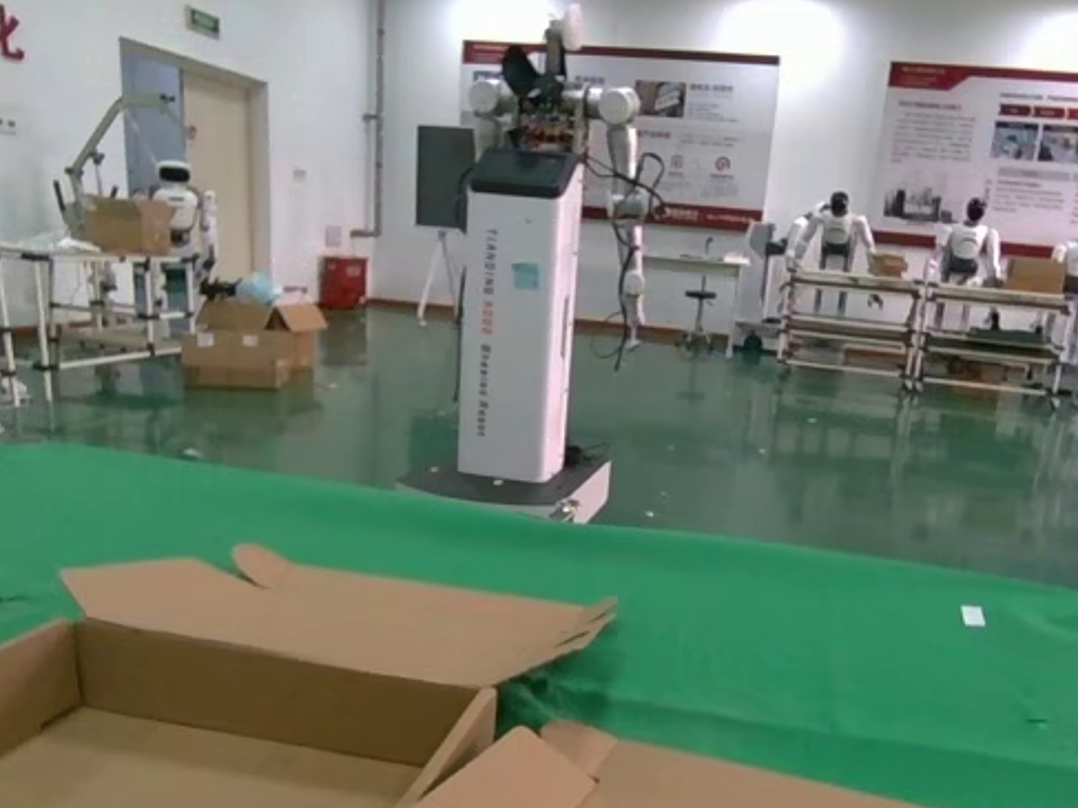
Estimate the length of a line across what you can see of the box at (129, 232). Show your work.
Physical span ≈ 29.2 cm
Edge pixels: (128, 252), (131, 199)
Span in the image = √((131 - 128)² + (252 - 199)²) = 53 px
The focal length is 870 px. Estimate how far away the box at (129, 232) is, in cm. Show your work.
Depth = focal length × physical span / span in the image = 870 × 29.2 / 53 = 479.3 cm
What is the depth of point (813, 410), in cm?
513.0
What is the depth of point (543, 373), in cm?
256.7
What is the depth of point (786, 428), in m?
4.698
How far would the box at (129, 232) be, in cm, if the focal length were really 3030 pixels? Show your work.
Depth = focal length × physical span / span in the image = 3030 × 29.2 / 53 = 1669.4 cm
